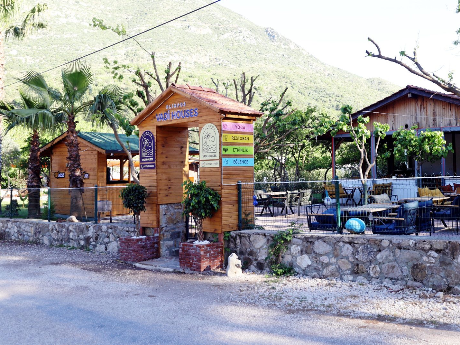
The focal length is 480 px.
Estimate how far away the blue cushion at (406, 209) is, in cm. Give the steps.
Endpoints: (397, 209), (417, 209)
True size ~ 33.5 cm
Apparent size = 417 - 397 = 20 px
Distance from the camera = focal length * true size / apparent size = 480 * 33.5 / 20 = 804.0 cm
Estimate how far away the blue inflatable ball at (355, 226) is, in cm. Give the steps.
Endpoints: (345, 225), (365, 225)
True size ~ 35.6 cm
Apparent size = 365 - 345 = 20 px
Distance from the camera = focal length * true size / apparent size = 480 * 35.6 / 20 = 854.4 cm
